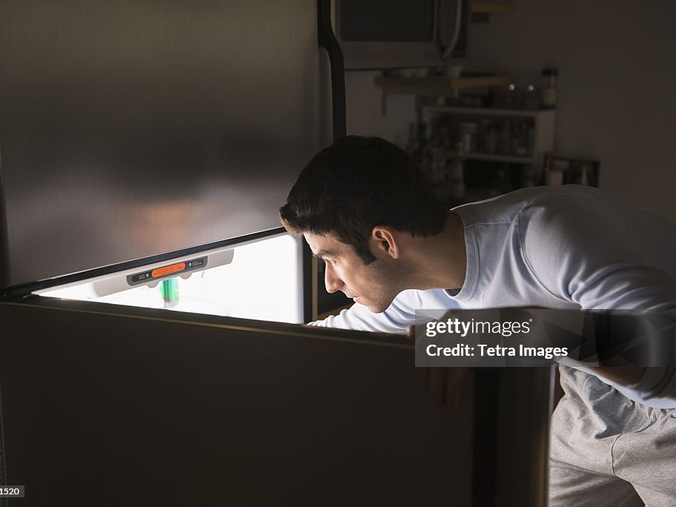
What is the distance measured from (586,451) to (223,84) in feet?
3.10

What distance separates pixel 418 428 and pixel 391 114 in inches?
105

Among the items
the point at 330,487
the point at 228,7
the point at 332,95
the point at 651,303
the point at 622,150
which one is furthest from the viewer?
the point at 622,150

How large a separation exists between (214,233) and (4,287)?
0.34 meters

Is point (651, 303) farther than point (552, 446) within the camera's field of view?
No

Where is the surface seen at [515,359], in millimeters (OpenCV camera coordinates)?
(150, 89, 605)

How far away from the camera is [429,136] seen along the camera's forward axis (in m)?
3.37

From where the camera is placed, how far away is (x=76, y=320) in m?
0.74

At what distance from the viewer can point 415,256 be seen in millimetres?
1170

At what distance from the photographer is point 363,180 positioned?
1.14 meters

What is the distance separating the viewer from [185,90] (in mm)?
1004

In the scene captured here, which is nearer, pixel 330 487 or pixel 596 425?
pixel 330 487

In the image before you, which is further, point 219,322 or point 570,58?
point 570,58

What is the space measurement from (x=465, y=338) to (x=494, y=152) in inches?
110

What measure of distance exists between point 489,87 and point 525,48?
23cm

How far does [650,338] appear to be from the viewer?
754 millimetres

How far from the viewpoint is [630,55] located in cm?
302

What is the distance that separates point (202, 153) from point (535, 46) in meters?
2.54

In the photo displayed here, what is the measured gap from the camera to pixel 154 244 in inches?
39.3

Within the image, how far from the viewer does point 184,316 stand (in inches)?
27.3

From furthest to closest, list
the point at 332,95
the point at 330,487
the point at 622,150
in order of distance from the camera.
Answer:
1. the point at 622,150
2. the point at 332,95
3. the point at 330,487

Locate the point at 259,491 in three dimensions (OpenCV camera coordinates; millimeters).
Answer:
(-76, 229, 687)

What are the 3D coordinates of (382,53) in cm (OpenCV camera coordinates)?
(9, -42, 149)
